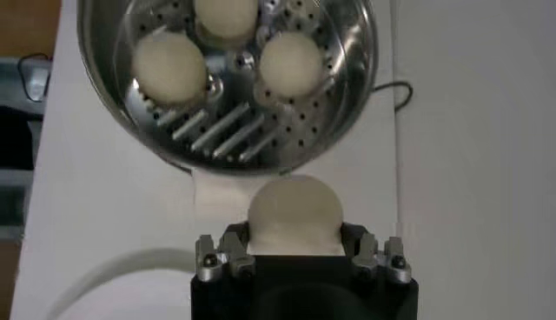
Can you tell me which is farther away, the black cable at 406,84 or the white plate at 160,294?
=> black cable
